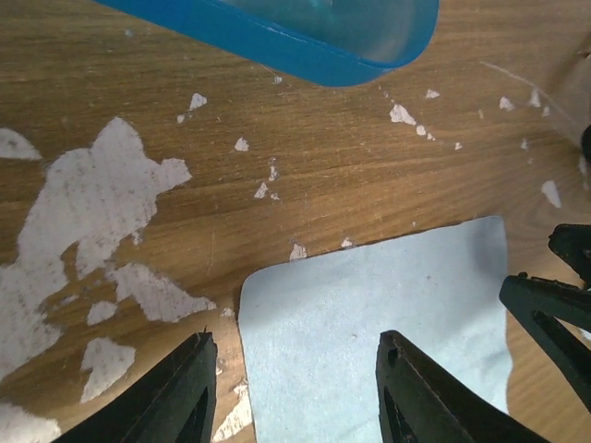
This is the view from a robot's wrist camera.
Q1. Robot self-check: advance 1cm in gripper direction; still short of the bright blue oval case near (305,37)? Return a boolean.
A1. true

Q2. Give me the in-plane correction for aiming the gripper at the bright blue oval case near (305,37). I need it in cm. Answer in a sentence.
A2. Adjust 0.2cm right and 7.6cm up.

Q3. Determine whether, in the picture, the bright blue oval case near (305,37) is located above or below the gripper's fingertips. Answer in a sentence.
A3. In the picture, the bright blue oval case near (305,37) is above the gripper's fingertips.

